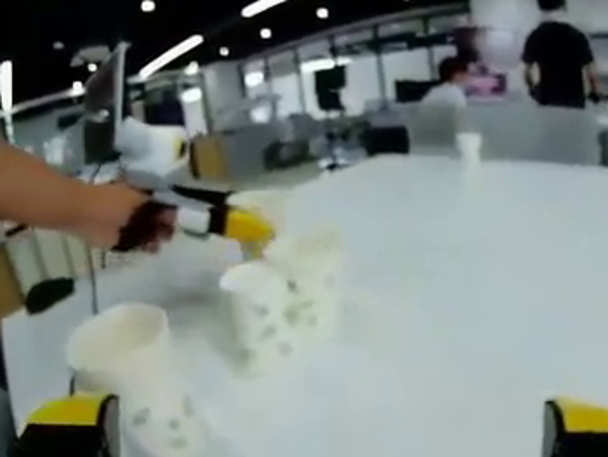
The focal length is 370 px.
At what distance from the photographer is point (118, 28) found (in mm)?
4004

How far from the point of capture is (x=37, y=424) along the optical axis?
6.9cm

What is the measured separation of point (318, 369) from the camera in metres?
0.290

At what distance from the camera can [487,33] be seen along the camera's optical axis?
243.2 centimetres

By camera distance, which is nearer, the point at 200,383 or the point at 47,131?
the point at 200,383

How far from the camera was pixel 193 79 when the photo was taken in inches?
209.31

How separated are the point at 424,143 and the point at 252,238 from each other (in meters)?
2.156

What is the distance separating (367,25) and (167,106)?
3346 mm

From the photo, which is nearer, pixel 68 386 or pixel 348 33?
pixel 68 386

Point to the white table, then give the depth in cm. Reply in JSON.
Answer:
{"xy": [483, 322], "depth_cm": 30.4}

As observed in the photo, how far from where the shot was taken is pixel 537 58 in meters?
1.824

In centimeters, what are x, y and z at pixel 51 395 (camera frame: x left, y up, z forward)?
(26.1, -16.5, 28.2)

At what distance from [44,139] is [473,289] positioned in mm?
6198

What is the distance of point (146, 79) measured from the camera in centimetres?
527.0

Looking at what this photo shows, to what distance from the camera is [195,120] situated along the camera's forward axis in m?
5.421

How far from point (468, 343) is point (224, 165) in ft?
17.023

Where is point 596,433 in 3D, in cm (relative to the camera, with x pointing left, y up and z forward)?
(-7.4, -5.2, 6.1)

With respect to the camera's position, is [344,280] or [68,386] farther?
[344,280]
